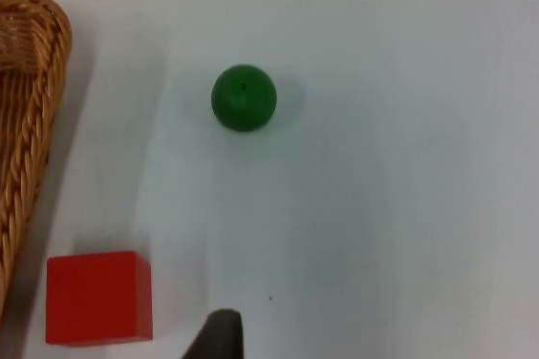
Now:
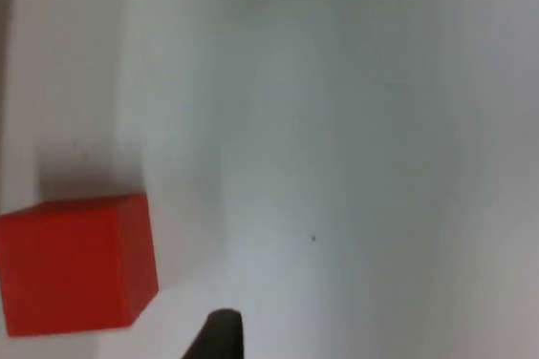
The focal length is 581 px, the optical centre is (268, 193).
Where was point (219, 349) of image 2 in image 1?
on the gripper
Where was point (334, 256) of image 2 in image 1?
[287, 311]
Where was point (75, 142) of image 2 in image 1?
[103, 228]
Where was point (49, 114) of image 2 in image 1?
[87, 208]
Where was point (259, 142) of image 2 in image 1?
[234, 229]
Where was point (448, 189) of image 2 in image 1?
[367, 263]
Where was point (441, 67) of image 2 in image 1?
[357, 183]
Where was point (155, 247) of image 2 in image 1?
[154, 304]
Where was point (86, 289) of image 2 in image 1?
[108, 307]
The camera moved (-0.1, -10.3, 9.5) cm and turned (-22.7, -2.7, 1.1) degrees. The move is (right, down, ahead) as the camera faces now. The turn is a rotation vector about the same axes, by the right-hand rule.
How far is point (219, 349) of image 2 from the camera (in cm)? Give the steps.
Same point in image 1: it moves with the camera, so can't triangulate
Depth by eye ≈ 9.8 cm
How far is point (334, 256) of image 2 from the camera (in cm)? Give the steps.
Same point in image 1: (287, 311)
Lens distortion: small
Without the rotation = (287, 311) rotated by (22.7, 2.7, -1.1) degrees = (315, 77)
Parallax in y = 77 − 256 = -179 px
Pixels from centre = 77 − 193 = -116 px
Depth = (focal length × move down − pixels from centre × move ahead) ÷ parallax = (581 × (-10.3) − (-116) × 9.5) ÷ (-179) = (-5984.3 − (-1102)) ÷ (-179) = -4882.3 ÷ (-179) = 27.3 cm
